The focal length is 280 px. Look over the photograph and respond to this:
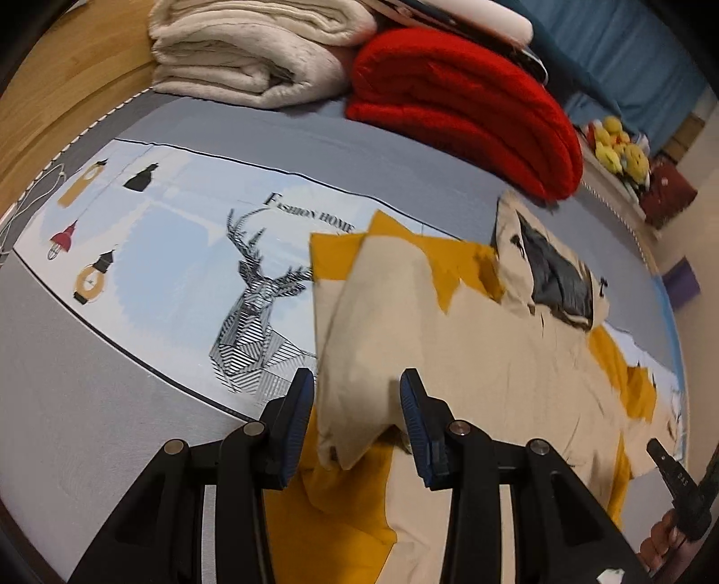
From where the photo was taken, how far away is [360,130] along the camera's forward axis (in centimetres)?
47.2

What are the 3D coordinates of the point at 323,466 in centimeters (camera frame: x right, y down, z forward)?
(-2.6, 12.2, 18.2)

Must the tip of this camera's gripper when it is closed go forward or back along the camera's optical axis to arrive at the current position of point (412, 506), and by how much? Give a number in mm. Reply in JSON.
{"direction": "forward", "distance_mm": 58}

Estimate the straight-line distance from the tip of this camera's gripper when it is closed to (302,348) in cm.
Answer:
13.9

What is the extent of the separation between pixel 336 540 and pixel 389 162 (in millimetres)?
528

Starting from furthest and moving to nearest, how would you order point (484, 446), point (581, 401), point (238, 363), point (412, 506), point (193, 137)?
point (193, 137)
point (581, 401)
point (238, 363)
point (412, 506)
point (484, 446)

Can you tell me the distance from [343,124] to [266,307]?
1.392 ft

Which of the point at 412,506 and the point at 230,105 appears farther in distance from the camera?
the point at 230,105

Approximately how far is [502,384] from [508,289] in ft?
0.39

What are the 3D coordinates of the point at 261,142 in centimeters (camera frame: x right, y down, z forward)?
(-16.6, -28.0, 39.8)

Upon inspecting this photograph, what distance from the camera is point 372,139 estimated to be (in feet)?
1.52

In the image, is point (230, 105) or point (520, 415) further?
point (230, 105)

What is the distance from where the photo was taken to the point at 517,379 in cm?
28.2

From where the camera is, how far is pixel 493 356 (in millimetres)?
279

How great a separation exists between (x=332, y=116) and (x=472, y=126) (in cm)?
29.1

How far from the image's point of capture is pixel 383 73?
383 millimetres

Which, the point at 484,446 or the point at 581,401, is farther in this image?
the point at 581,401

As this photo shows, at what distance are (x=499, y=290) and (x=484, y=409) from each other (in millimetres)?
152

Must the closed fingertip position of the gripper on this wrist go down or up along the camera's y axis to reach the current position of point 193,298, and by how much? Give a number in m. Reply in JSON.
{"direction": "up", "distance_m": 0.041}

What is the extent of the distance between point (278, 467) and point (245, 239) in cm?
28.7

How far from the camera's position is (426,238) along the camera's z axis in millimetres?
346

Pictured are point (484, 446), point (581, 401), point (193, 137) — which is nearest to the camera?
point (484, 446)

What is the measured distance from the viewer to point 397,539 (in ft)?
0.56

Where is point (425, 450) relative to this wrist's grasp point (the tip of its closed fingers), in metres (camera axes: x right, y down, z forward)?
(0.021, 0.010, -0.055)

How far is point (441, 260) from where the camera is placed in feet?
1.09

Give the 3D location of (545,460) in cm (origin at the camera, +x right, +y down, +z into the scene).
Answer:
(5.6, 4.6, 5.8)

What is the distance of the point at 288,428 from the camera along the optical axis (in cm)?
8.1
